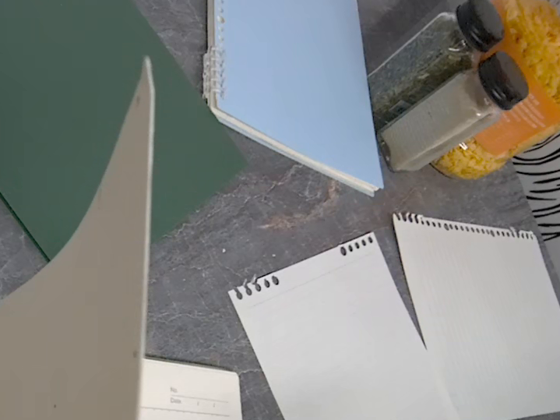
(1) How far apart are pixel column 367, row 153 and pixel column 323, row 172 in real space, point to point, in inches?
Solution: Roughly 2.4 in
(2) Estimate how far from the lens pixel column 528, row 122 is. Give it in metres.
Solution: Roughly 0.572 m
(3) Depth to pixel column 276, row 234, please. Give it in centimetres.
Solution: Roughly 41.7 cm
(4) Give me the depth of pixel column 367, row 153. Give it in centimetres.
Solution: Roughly 53.3 cm
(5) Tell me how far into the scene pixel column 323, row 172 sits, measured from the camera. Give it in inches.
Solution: Roughly 19.2 in
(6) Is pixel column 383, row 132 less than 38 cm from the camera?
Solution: No
